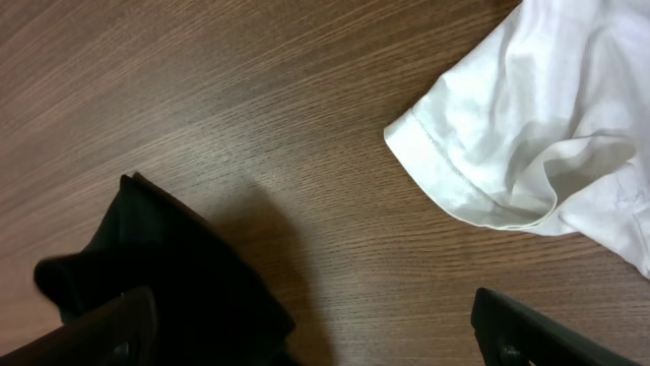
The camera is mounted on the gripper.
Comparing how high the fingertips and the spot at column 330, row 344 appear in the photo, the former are higher.
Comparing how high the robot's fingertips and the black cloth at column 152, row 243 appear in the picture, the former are lower.
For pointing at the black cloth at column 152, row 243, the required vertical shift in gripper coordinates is down.
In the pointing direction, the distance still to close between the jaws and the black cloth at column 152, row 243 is 143 mm.
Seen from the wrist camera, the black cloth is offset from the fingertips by 134 mm left.
